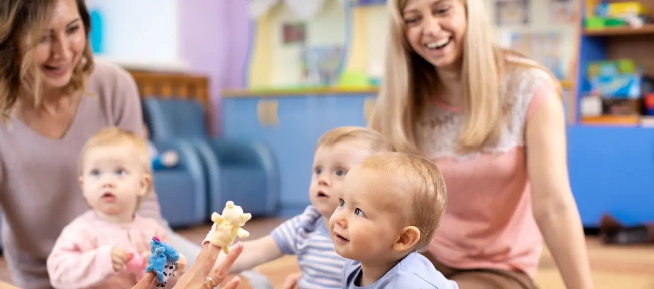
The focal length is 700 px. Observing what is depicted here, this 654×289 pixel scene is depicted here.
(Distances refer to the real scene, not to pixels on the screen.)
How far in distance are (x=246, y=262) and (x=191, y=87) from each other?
3.85 meters

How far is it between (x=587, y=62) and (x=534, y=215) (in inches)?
115

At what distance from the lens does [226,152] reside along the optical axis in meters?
4.92

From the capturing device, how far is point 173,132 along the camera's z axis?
189 inches

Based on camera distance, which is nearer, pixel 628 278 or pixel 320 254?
pixel 320 254

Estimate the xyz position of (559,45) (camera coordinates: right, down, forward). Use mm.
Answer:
(1504, -640, 4543)

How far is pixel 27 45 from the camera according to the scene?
1535 mm

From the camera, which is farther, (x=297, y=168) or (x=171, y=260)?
(x=297, y=168)

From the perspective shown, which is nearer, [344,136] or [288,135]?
[344,136]

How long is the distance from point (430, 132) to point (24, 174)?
3.29 feet

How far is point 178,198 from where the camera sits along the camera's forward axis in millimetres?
4207

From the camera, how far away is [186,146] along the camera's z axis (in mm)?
4375

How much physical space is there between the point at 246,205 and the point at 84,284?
126 inches

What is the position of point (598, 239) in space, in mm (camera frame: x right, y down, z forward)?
(1540, 540, 3996)

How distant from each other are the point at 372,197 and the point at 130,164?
0.68 metres

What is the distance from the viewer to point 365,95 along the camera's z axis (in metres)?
4.58

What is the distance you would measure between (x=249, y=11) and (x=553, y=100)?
4125 millimetres

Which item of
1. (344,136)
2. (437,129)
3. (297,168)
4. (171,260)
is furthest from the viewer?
(297,168)

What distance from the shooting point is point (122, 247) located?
4.90 feet

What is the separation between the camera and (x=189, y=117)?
197 inches

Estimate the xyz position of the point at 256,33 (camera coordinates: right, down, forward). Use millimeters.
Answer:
(-553, -866, 5484)

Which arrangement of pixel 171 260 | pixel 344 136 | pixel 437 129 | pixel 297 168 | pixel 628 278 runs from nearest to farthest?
pixel 171 260 < pixel 344 136 < pixel 437 129 < pixel 628 278 < pixel 297 168

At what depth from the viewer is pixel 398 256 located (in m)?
1.14
